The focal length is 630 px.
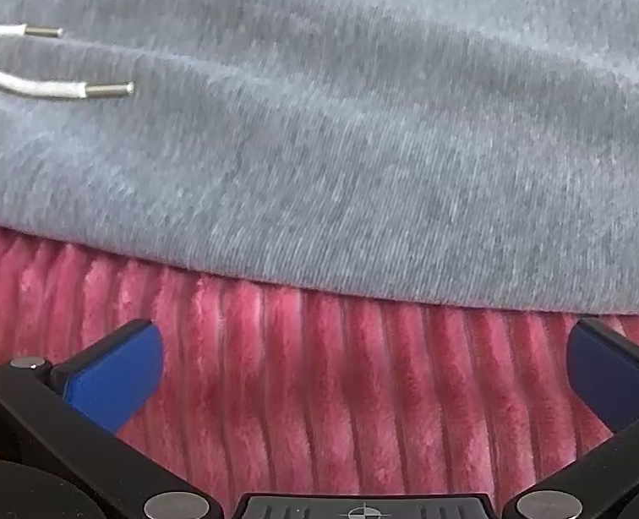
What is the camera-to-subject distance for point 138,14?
0.251 m

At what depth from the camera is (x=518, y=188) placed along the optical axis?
7.90 inches

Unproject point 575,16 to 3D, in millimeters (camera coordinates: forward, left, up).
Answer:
(234, -106, 100)

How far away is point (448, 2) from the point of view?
239 millimetres

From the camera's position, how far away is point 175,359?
0.195m

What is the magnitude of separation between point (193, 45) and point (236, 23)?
2.0 cm

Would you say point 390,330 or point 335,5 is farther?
point 335,5

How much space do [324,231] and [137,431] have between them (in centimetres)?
8.8

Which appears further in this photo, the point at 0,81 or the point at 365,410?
the point at 0,81

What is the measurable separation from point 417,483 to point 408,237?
0.252ft

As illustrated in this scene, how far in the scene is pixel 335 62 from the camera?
0.756 feet

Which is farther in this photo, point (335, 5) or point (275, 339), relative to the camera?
point (335, 5)

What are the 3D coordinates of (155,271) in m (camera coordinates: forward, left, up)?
(0.210, 0.055, -0.005)

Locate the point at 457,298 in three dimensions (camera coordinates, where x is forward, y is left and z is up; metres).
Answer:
(0.193, -0.042, -0.013)

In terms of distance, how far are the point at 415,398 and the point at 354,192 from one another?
2.74 inches

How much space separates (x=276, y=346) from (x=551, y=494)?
0.134 metres

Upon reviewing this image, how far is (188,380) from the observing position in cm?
19.2

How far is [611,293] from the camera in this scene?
0.186 meters

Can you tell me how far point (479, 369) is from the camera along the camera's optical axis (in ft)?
0.604

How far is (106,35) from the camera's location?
25.0cm

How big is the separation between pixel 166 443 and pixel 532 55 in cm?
18.5
